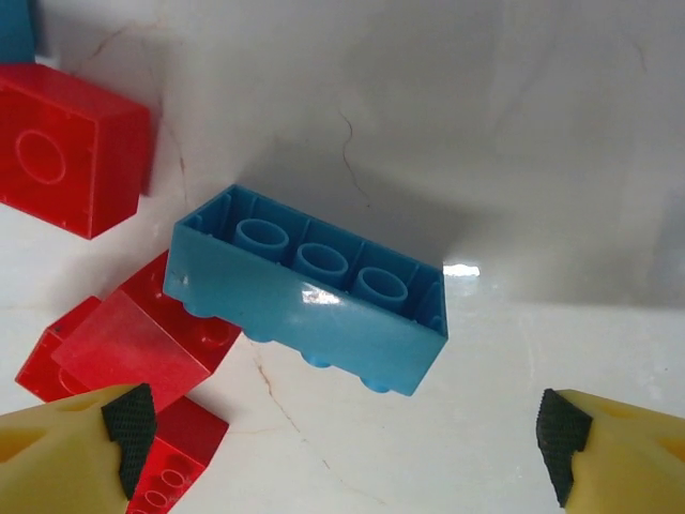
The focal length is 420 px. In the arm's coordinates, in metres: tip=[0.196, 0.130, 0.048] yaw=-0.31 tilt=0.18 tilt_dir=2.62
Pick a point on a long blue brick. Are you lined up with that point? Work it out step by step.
Long blue brick: at (310, 289)
Where the gripper would land: (351, 385)
Error right in the picture ≈ -0.009 m
Error up in the picture ≈ 0.026 m
Picture right, in the arm's axes = (cos(yaw), sin(yaw)) = (cos(-0.31), sin(-0.31)) = (0.952, -0.305)
Picture up, in the arm's axes = (-sin(yaw), cos(yaw)) = (0.305, 0.952)
Move = error right * picture right + error up * picture up = -0.009 * (0.952, -0.305) + 0.026 * (0.305, 0.952) = (-0.001, 0.027) m
Target = tip + move = (0.196, 0.130) + (-0.001, 0.027) = (0.195, 0.157) m
Length of the move = sqrt((-0.001)^2 + 0.027^2) = 0.027 m
Lined up (within 0.02 m)? 0.027 >= 0.02, so no
